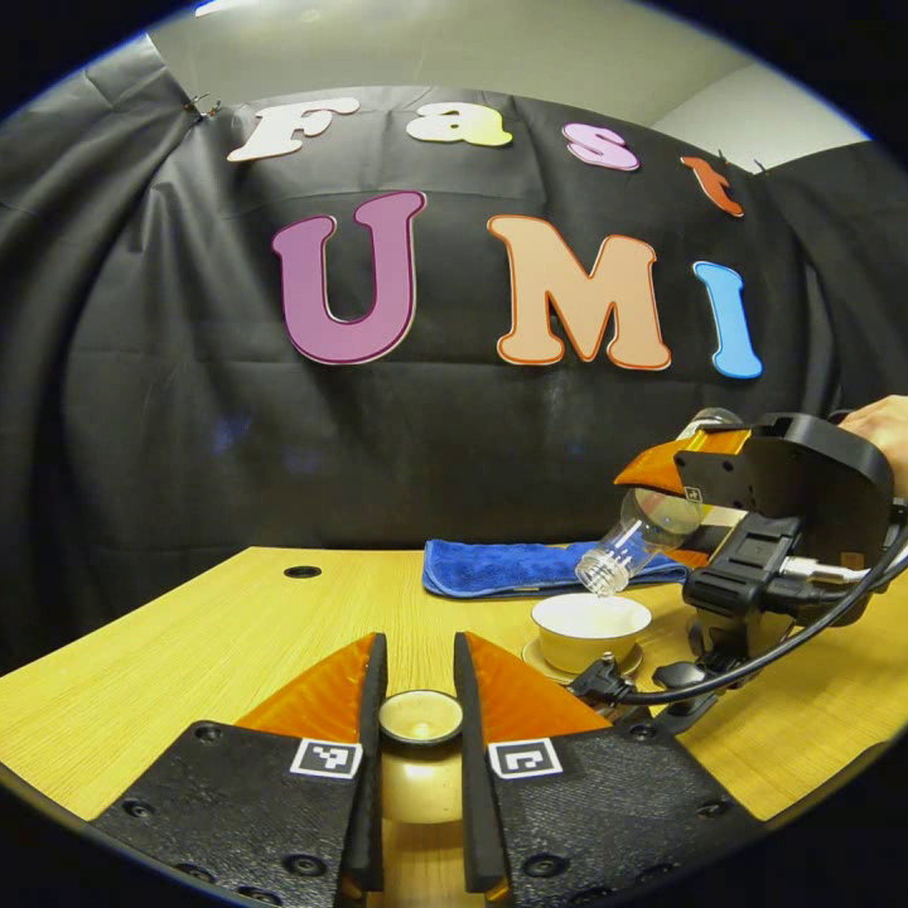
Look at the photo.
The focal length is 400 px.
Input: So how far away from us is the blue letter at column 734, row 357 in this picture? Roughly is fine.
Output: 59 centimeters
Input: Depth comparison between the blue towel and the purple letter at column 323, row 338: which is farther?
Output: the purple letter
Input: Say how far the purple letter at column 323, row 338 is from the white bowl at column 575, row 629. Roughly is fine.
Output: 56 centimeters
